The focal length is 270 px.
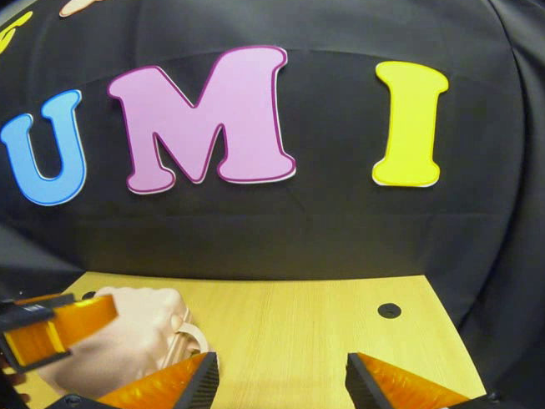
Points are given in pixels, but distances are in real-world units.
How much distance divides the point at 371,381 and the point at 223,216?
0.508 meters

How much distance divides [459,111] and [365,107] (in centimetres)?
22.2

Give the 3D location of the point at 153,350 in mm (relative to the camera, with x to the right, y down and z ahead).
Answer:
(-190, 252, 329)

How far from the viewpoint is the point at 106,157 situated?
0.507 m

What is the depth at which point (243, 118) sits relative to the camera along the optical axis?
18.60 inches

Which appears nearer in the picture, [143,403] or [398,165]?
[143,403]

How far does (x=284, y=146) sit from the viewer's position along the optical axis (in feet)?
1.623

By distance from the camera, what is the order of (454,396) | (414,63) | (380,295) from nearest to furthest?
(454,396)
(414,63)
(380,295)

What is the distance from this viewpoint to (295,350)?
0.446 metres

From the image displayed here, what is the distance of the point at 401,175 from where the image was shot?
0.507 metres

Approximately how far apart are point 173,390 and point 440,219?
0.637 metres

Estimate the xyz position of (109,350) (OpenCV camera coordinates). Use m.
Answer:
(-0.252, 0.240, 0.292)

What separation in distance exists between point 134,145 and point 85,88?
0.731ft

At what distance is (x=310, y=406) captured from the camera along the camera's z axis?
0.311 metres

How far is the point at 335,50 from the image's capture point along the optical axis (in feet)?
1.380

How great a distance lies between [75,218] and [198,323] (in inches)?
17.99

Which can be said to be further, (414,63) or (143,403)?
(414,63)

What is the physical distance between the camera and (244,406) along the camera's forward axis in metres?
0.318

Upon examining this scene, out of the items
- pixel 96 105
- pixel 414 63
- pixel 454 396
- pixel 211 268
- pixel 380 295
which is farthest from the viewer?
pixel 211 268

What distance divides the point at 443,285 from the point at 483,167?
1.266ft

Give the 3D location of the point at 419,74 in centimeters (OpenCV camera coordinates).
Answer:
(28.8, -31.0, 42.2)

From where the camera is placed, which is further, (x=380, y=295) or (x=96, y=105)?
(x=380, y=295)

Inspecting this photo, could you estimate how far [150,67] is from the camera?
0.432 meters
